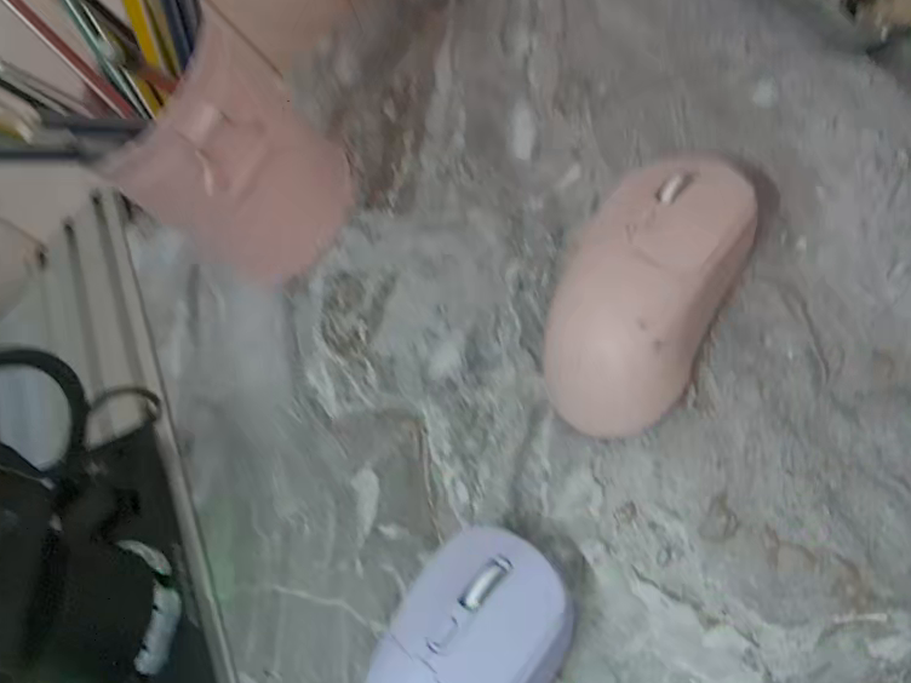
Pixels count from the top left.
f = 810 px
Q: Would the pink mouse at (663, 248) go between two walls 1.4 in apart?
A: No
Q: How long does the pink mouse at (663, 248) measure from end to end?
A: 10.8 cm or so.
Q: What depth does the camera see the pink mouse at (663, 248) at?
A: Roughly 29.4 cm.
